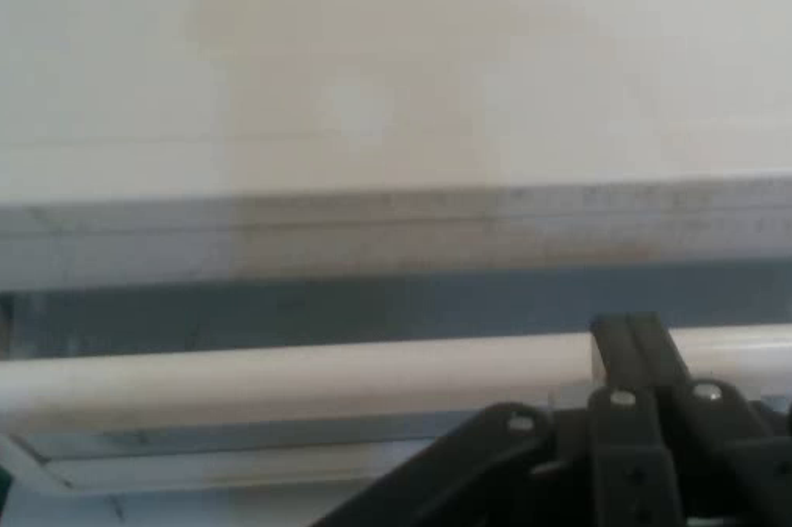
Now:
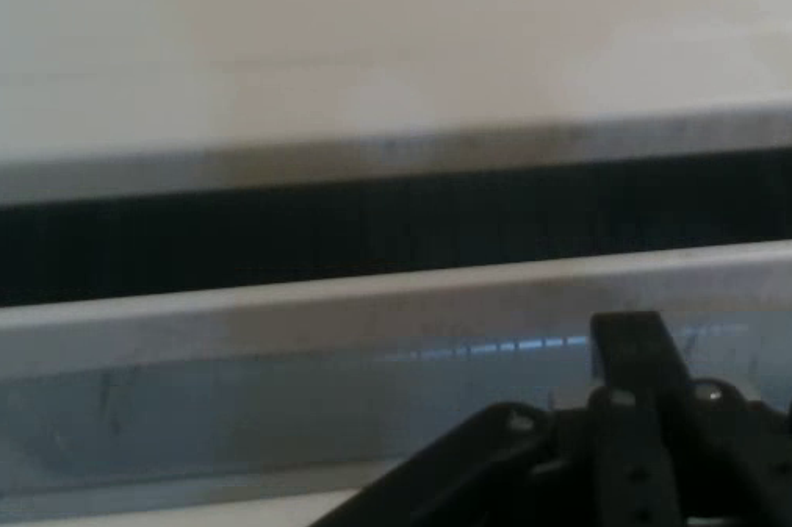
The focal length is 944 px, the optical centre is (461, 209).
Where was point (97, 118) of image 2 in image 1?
[179, 168]
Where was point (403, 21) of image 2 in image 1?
[398, 106]
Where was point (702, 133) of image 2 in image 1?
[607, 197]
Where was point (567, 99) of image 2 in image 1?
[511, 168]
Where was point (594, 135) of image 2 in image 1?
[530, 194]
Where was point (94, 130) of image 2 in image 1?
[176, 177]
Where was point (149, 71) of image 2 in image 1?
[216, 136]
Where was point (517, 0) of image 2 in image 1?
[481, 95]
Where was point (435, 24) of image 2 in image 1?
[421, 110]
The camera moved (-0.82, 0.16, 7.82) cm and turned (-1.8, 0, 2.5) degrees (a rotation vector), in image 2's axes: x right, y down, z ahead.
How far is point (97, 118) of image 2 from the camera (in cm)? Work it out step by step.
Match in image 1: (179, 168)
Lens distortion: small
Corrected for the turn = (179, 168) rotated by (1.8, 0, -2.5) degrees = (176, 151)
Disparity in x = 176 − 97 = 79 px
Pixels from centre = 176 − 461 = -285 px
Depth = (focal length × move right − pixels from centre × move ahead) ÷ disparity = (944 × (-0.82) − (-285) × 7.82) ÷ 79 = (-774.08 − (-2228.7)) ÷ 79 = 1454.62 ÷ 79 = 18.4 cm
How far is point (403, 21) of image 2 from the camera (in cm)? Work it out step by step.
Match in image 1: (398, 106)
Lens distortion: small
Corrected for the turn = (398, 106) rotated by (1.8, 0, -2.5) degrees = (393, 79)
Disparity in y = 79 − 21 = 58 px
Pixels from centre = 79 − 209 = -130 px
Depth = (focal length × move down − pixels from centre × move ahead) ÷ disparity = (944 × 0.16 − (-130) × 7.82) ÷ 58 = (151.04 − (-1016.6)) ÷ 58 = 1167.64 ÷ 58 = 20.1 cm
